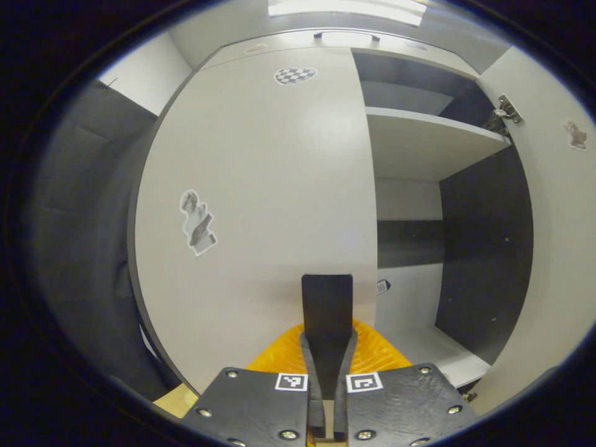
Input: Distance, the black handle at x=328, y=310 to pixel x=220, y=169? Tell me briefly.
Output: It's about 159 millimetres.
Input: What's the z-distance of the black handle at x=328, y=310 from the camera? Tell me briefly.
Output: Around 108 millimetres.
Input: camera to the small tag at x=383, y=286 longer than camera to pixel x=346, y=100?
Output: yep
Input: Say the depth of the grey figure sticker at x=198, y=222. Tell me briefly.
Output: 167 millimetres or so.
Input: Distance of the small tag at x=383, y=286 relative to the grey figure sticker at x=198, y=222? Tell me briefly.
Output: It's about 422 millimetres.
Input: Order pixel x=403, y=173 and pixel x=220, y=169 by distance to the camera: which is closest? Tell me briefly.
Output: Pixel x=220, y=169 is the nearer one.
